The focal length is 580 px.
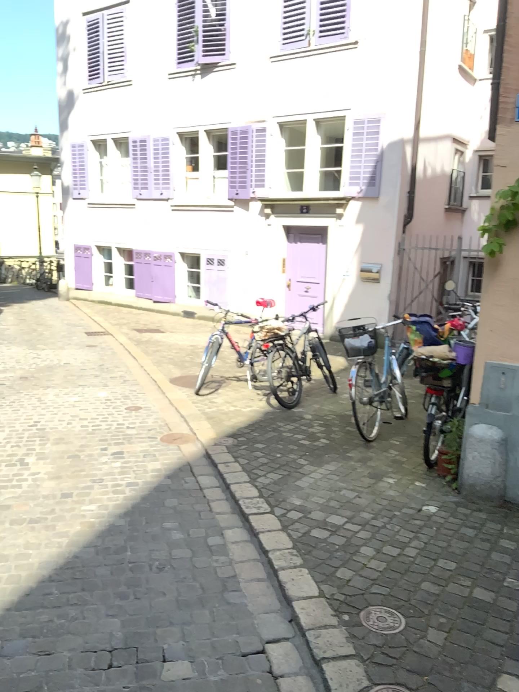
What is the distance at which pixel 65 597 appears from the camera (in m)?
2.56

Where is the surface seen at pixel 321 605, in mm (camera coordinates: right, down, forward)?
(266, 1141, 2523)

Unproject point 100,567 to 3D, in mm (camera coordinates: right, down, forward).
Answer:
(-783, 1091, 2820)

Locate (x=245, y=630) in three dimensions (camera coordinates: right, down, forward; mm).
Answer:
(-61, 1184, 2395)

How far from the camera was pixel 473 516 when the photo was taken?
11.7 feet

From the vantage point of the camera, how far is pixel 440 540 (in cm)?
319

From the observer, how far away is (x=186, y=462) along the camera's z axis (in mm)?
4250

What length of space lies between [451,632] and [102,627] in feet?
4.69

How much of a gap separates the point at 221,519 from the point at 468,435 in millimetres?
1703

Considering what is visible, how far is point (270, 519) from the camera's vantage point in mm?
3365

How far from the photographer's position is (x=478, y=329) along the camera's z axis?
3.82 metres

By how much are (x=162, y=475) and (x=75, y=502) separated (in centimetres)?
64

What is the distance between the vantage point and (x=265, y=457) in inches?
172

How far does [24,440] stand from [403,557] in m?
3.15

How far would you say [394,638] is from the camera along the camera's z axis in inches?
91.2

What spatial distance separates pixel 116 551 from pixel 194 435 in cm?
190

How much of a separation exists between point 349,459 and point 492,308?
155cm

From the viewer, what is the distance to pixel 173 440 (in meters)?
4.72
